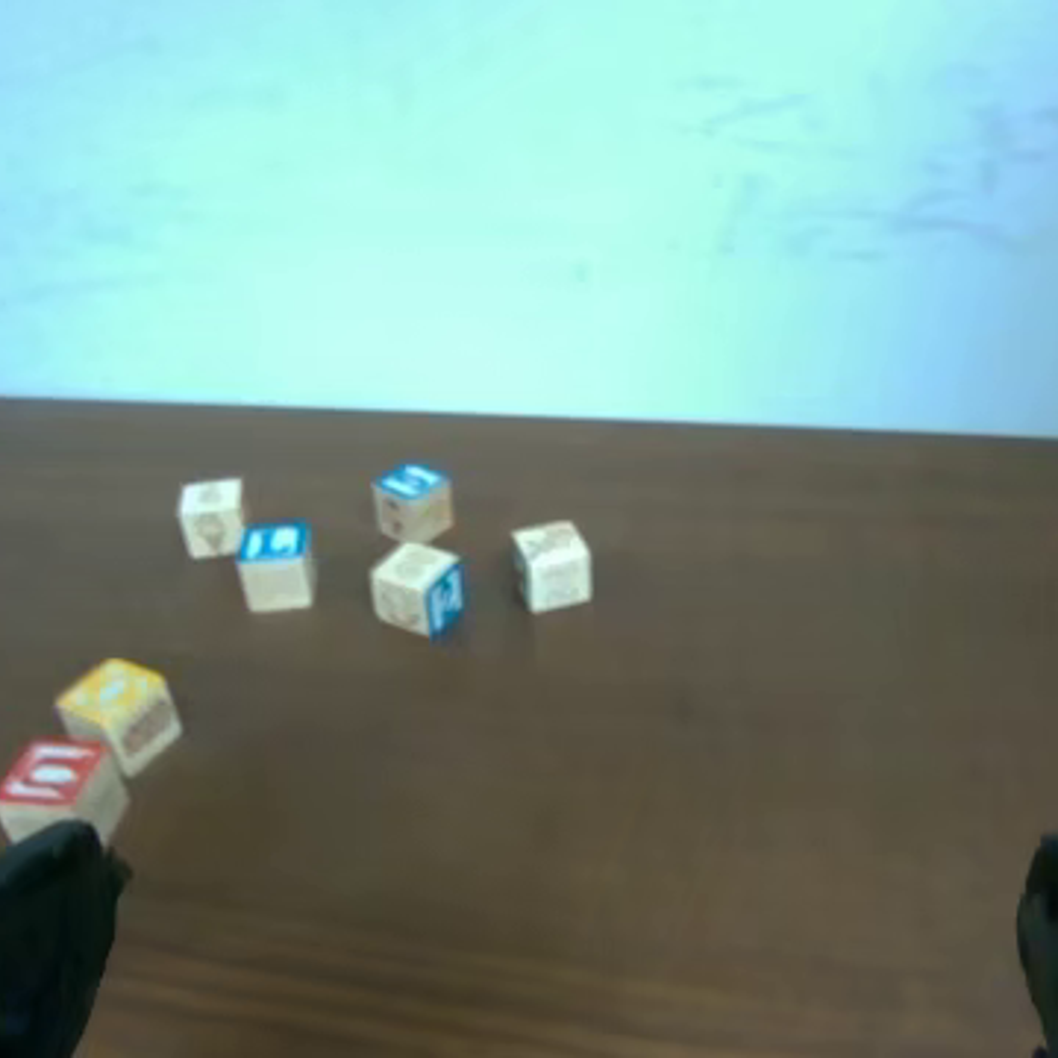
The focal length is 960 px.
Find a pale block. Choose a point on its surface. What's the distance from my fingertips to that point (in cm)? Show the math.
Where the fingertips would meet: at (559, 876), depth: about 9.5 cm
Pale block: at (116, 706), depth: about 37.2 cm
Ahead = object depth - fingertip depth = 37.2 - 9.5 = 27.7 cm
Right of the fingertips: about -17.4 cm
Down from the fingertips: about 3.6 cm
Total distance = sqrt(ahead^2 + right^2 + down^2) = sqrt(27.7^2 + (-17.4)^2 + 3.6^2) = 32.9 cm
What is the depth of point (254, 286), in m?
0.617
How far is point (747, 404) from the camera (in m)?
0.617
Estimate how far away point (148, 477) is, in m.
0.585
